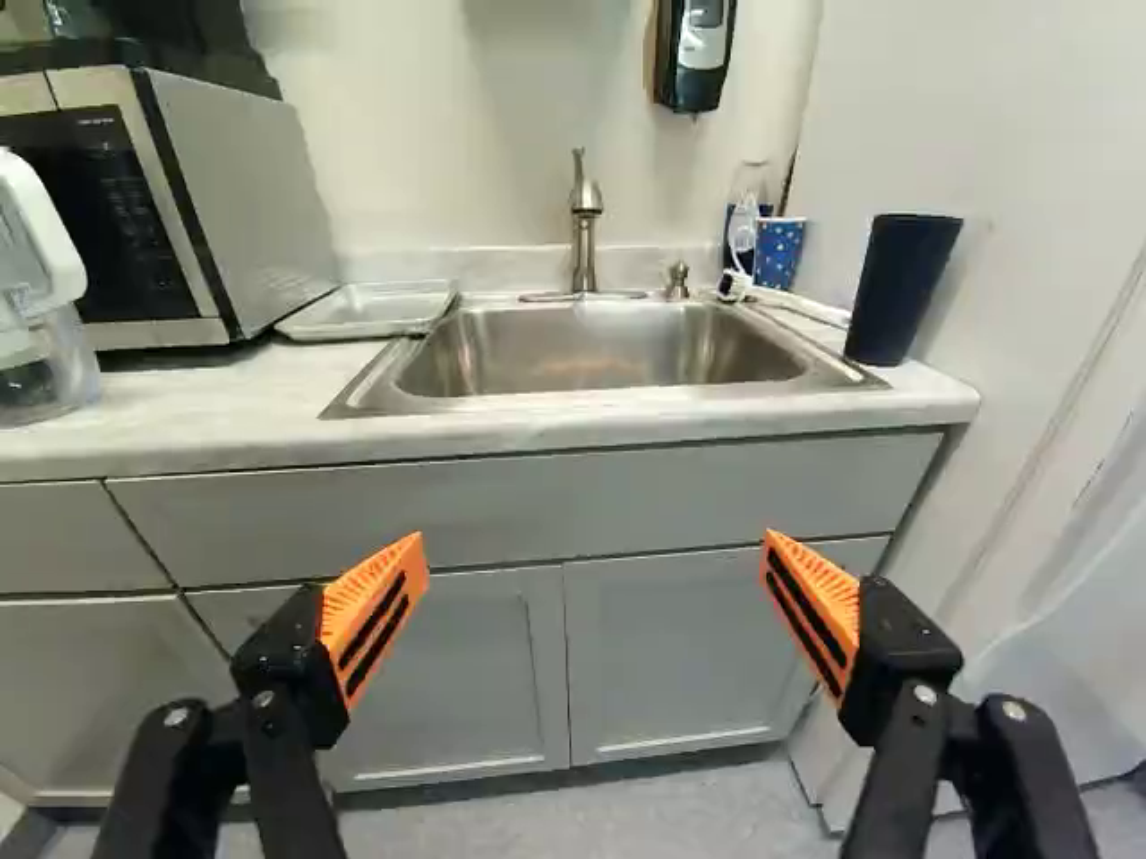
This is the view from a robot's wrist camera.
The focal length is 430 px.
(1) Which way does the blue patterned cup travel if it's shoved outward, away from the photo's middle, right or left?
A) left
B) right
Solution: B) right
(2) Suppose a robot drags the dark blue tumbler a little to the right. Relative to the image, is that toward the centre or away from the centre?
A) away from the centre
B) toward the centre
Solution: A) away from the centre
